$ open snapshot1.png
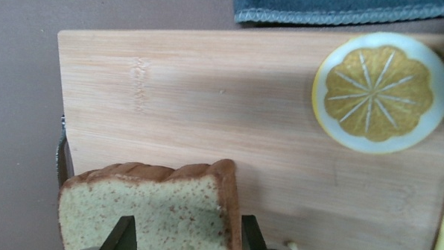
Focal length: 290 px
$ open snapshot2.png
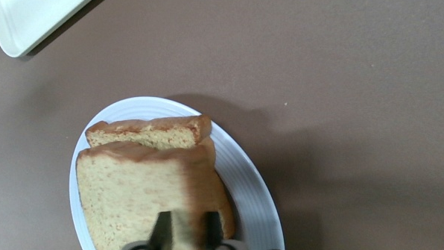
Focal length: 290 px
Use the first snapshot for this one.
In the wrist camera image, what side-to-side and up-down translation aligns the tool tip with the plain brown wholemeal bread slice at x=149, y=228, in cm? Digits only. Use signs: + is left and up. 2.7, -1.4
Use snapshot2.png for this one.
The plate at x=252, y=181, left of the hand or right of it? right
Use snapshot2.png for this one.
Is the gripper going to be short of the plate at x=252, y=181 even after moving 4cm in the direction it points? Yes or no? No.
